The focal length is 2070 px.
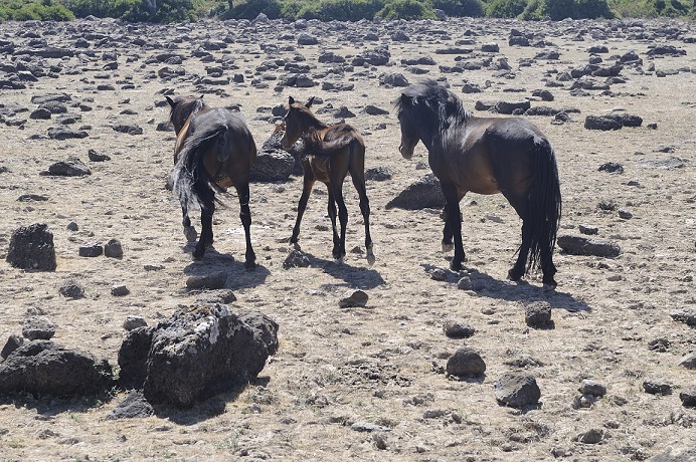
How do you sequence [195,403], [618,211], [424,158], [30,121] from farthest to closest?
[30,121] > [424,158] > [618,211] > [195,403]

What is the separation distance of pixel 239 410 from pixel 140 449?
1418mm

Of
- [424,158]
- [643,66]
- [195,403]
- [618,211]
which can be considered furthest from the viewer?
[643,66]

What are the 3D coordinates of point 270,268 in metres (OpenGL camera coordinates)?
(-0.81, -0.39, -21.45)

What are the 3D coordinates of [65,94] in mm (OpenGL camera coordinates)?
(-6350, 3068, -46656)

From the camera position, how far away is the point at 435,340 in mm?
16687

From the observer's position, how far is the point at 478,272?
69.9ft

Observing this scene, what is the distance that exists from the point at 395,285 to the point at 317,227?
4.89 meters

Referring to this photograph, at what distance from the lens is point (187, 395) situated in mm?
13437

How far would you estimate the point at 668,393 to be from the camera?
1410 centimetres

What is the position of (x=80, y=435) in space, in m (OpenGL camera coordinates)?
(-1.64, -1.26, -12.74)

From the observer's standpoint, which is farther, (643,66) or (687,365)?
(643,66)

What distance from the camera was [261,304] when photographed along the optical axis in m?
18.8

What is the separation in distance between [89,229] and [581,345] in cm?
932

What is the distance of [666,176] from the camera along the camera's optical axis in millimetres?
29734

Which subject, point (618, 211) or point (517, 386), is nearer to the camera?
point (517, 386)

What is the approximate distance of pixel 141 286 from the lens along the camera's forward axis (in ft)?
64.5

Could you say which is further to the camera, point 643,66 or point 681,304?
point 643,66

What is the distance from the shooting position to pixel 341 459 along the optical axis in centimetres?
1223

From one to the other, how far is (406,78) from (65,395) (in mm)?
43947

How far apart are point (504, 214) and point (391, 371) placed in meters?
11.1

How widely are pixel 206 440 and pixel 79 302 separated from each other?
19.6 feet

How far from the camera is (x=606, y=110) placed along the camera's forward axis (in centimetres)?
4284
